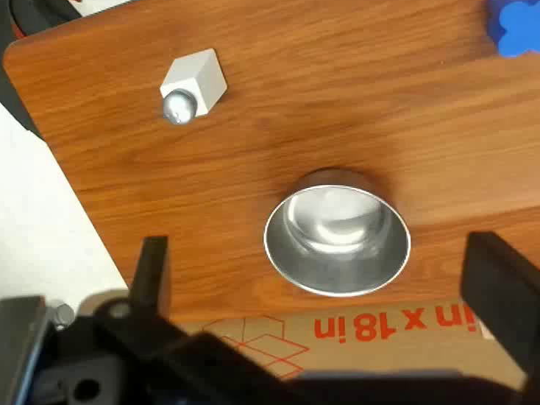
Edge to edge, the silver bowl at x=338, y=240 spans 4.4 inches.
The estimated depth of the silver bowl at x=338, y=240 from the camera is 19.9 inches.
